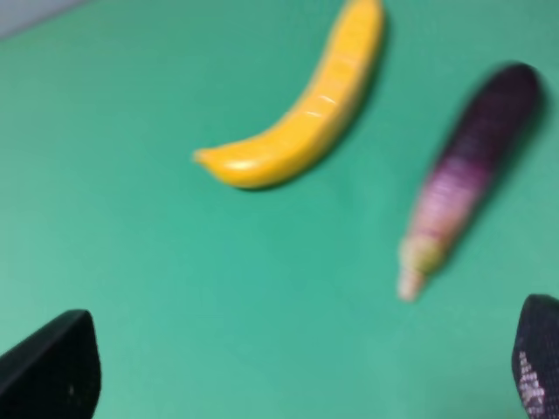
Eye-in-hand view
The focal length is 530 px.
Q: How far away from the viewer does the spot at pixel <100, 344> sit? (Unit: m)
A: 0.381 m
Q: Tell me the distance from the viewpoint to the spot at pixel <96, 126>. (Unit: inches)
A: 17.4 in
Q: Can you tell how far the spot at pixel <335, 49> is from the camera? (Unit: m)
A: 0.387 m
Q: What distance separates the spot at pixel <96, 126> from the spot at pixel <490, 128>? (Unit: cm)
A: 30.3 cm
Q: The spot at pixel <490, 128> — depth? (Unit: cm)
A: 33.8 cm
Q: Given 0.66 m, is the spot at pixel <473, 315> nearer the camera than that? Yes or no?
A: yes
